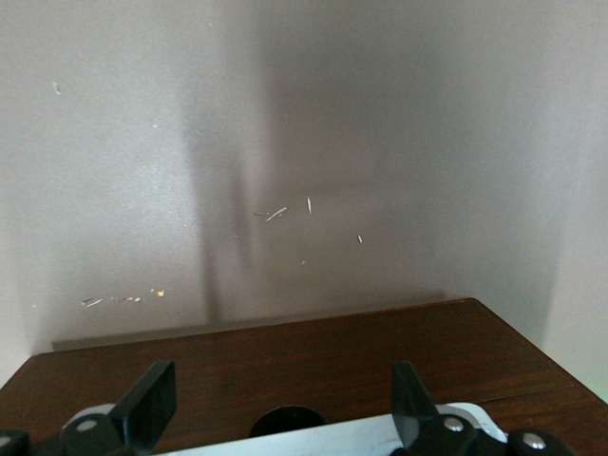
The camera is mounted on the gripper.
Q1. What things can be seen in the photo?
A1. A scuffed pale wall, a dark brown wooden surface, black gripper parts with silver screws, a white piece and a dark round shape.

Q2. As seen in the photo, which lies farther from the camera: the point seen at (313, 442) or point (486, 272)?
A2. Point (486, 272).

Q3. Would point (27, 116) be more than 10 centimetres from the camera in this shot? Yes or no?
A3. Yes.

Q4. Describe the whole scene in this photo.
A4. A dark brown wooden surface with angled corners sits against a pale, slightly shiny wall that has several scuffs and chips. Black gripper parts with silver screws show at the bottom left and right, along with a white piece at the bottom edge. A dark round shape is visible on the wood between them.

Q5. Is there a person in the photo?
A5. No, there isn't.

